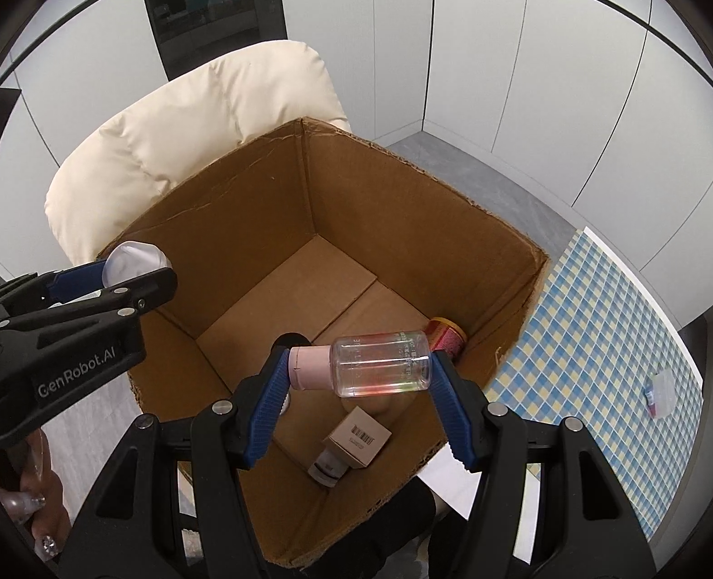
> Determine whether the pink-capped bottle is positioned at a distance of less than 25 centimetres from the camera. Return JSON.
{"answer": true}
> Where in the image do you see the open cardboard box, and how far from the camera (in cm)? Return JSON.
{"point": [401, 213], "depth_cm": 27.4}
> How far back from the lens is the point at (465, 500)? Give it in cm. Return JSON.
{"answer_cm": 23.0}
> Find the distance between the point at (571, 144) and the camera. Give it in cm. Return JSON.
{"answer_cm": 75.8}
